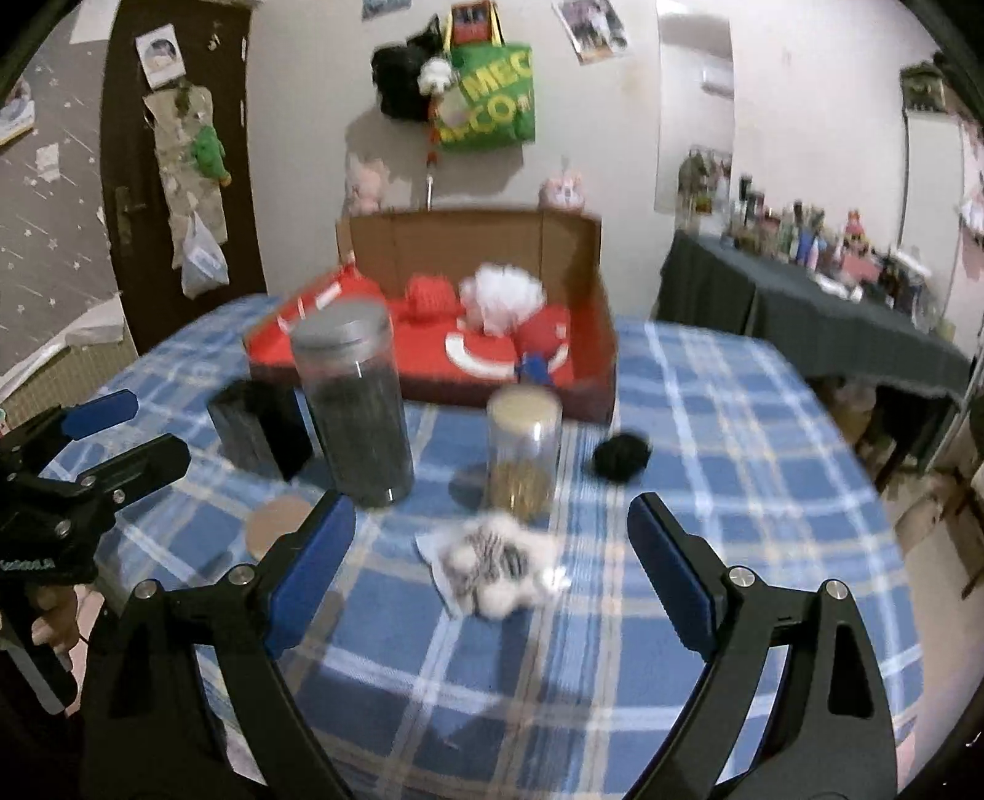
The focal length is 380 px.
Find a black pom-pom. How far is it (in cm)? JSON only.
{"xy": [618, 456], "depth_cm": 24.4}
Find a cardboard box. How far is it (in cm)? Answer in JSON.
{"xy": [606, 370], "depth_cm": 27.1}
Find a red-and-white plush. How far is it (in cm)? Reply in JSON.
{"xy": [542, 345], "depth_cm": 37.7}
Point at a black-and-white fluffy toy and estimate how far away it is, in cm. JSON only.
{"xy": [499, 564], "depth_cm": 18.6}
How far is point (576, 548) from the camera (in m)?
0.211
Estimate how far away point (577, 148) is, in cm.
110.4
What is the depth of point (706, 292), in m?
0.904
